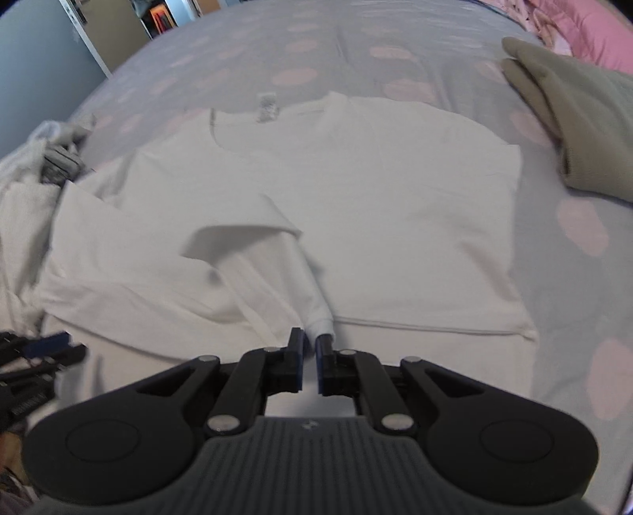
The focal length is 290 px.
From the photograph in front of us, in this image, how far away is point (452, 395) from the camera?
0.230 ft

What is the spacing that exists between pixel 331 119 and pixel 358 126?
0.03m

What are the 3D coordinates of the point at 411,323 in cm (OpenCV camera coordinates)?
(6.7, 3.6, 19.1)

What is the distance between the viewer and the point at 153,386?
6.9 cm

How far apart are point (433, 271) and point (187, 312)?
191 mm

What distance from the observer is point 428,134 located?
0.27m

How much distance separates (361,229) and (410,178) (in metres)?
0.07

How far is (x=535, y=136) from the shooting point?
9.86 inches

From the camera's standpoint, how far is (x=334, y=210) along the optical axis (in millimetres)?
246

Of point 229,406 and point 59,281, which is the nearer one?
point 229,406

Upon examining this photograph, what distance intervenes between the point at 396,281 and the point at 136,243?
0.25 metres

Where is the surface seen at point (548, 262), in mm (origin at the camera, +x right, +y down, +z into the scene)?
(197, -6, 190)

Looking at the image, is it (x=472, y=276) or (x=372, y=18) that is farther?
(x=372, y=18)

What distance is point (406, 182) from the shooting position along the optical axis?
0.24 meters

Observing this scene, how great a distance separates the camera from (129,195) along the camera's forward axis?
0.31 meters

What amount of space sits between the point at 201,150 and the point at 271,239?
227mm

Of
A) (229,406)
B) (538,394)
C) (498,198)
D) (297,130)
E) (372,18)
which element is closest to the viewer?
(229,406)

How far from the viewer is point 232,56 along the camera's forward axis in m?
0.50

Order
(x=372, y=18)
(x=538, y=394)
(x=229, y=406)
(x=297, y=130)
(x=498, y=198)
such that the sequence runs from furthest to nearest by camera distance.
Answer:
(x=372, y=18), (x=297, y=130), (x=498, y=198), (x=538, y=394), (x=229, y=406)

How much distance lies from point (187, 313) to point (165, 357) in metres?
0.04

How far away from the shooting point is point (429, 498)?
0.115 feet

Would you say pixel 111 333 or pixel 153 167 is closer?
pixel 111 333

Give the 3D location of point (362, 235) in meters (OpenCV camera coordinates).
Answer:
(0.040, -0.026, 0.229)
